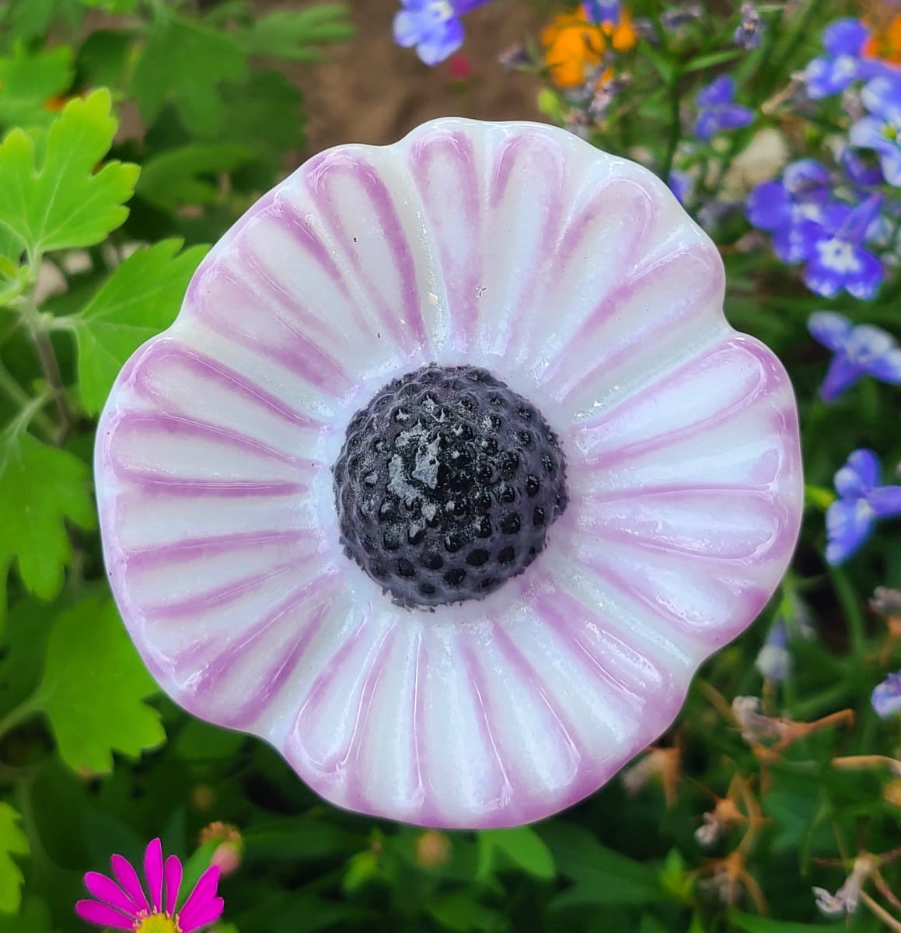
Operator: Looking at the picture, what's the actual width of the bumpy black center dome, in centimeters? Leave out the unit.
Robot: 3.2
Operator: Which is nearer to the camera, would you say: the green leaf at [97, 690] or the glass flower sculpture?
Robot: glass flower sculpture
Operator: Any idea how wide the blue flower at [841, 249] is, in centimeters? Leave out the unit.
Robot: 1.7
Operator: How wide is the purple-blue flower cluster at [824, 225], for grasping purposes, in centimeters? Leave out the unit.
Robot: 2.3
